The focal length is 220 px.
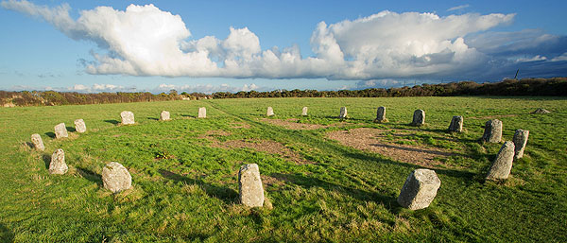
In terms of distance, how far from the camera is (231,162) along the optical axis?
10.5m

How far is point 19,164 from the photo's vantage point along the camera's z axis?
33.1ft

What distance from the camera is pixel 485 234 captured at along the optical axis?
17.7ft

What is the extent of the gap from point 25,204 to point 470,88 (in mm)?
85783

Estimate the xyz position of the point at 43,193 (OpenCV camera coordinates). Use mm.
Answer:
(-7687, 2304, 7207)

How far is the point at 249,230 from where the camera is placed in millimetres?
5445

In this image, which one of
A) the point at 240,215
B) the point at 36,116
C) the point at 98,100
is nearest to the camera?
the point at 240,215

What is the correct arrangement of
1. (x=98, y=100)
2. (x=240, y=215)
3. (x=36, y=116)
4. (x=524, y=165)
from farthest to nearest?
1. (x=98, y=100)
2. (x=36, y=116)
3. (x=524, y=165)
4. (x=240, y=215)

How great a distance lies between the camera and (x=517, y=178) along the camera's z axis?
819 cm

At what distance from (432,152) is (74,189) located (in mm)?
15239

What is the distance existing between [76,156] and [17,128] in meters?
15.3

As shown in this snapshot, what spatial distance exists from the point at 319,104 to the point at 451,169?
36.3 m

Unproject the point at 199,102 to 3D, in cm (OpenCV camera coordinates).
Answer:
(-2163, -489, 5809)

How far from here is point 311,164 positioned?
407 inches

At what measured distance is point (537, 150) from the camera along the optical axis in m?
10.7

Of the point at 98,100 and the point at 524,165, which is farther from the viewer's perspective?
the point at 98,100

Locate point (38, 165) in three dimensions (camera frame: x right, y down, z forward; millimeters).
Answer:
(-10483, 1899, 9602)

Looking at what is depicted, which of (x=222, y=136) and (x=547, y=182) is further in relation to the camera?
(x=222, y=136)

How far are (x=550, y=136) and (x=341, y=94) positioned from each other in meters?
66.2

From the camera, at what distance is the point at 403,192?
643 centimetres

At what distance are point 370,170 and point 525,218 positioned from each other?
14.6ft

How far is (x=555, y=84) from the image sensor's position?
48.4m

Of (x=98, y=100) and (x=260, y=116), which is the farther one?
(x=98, y=100)
